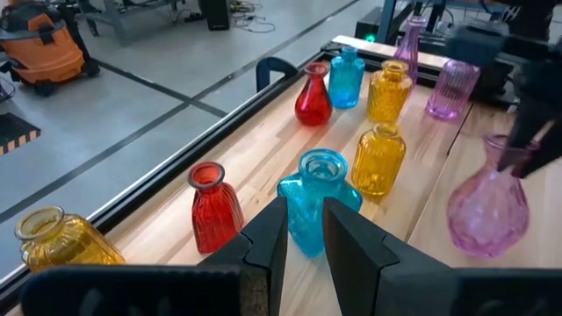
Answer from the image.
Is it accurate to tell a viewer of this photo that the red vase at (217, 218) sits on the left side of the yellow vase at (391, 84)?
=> Yes.
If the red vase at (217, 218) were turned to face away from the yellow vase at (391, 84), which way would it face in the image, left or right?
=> Left.
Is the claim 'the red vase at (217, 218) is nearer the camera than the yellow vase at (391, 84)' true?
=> Yes.
